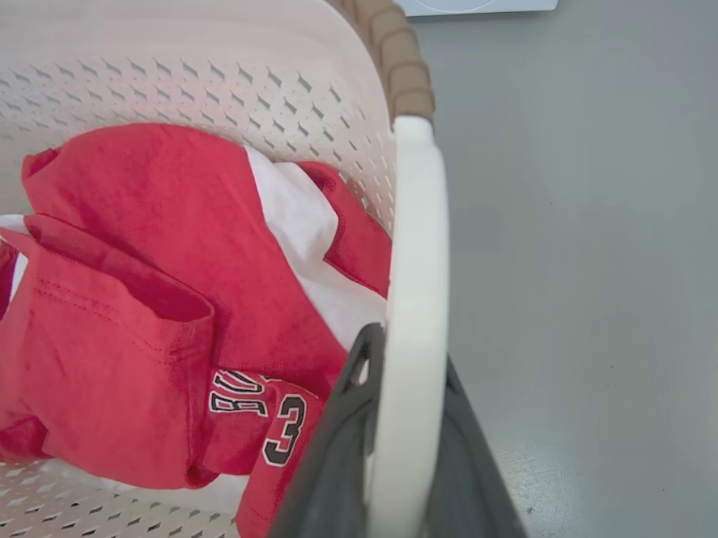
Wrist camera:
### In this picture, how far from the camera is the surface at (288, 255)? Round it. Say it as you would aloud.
six inches

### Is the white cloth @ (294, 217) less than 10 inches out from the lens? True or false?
true

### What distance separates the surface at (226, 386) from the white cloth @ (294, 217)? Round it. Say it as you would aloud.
three inches

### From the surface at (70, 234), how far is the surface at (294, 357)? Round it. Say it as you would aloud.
four inches

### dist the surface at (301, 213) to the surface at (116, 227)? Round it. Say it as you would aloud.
three inches

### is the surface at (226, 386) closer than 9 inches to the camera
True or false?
true

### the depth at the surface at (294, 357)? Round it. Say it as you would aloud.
six inches

